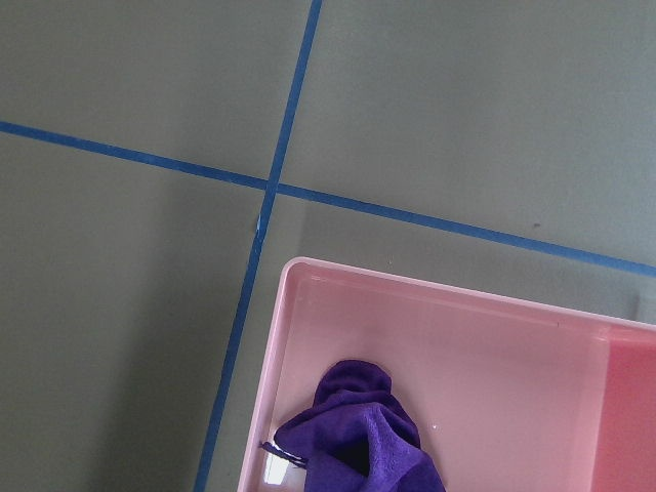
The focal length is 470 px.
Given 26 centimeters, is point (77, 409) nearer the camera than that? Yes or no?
No.

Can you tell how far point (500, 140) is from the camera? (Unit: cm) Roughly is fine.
47 centimeters.

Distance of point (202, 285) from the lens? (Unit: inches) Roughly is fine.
17 inches.

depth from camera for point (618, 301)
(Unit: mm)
453 millimeters.

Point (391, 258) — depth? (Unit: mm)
452 millimeters.

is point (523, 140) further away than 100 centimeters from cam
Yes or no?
No.

